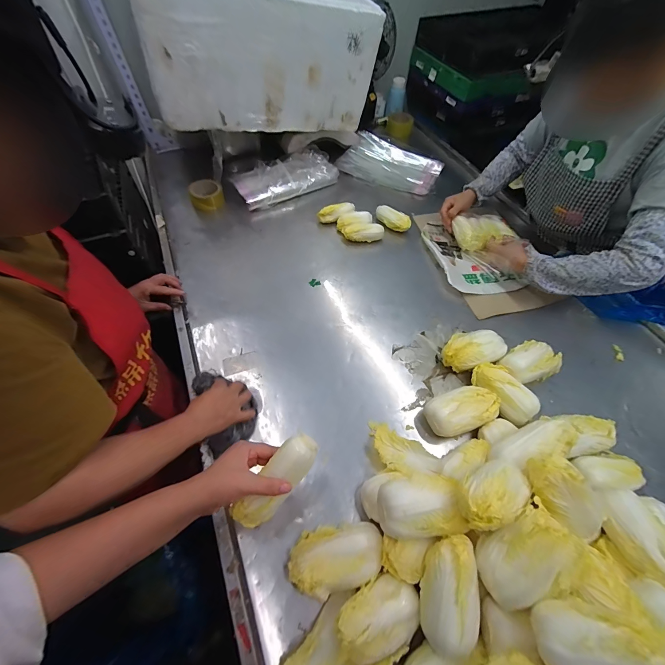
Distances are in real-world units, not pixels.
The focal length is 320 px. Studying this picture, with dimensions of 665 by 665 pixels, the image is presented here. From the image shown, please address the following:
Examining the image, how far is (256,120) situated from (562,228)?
2.978 feet

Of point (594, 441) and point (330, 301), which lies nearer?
point (594, 441)

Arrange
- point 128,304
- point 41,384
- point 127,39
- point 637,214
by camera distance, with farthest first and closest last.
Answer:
1. point 127,39
2. point 637,214
3. point 128,304
4. point 41,384

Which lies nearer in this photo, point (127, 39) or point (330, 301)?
point (330, 301)

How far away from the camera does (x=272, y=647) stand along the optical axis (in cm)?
45.4

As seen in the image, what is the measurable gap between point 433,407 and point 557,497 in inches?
8.82

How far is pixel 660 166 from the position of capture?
24.14 inches

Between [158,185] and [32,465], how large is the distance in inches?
39.10

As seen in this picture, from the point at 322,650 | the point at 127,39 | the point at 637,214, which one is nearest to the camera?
the point at 322,650

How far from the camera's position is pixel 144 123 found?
1.103 metres

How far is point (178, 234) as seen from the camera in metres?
0.921

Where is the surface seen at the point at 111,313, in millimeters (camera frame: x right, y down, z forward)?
(-336, -29, 482)

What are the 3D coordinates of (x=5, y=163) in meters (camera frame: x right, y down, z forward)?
(-0.421, -0.217, 0.407)

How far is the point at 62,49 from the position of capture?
322mm

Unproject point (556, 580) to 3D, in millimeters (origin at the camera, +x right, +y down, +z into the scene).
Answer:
(270, 299, 380)

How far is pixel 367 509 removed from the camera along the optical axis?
512 millimetres

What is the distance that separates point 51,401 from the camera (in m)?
0.323

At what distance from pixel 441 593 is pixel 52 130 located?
33.50 inches

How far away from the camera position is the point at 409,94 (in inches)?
56.75

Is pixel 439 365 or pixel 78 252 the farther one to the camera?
pixel 439 365

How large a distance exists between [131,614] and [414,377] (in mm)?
975

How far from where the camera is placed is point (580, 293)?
742mm

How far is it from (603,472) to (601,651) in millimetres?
312
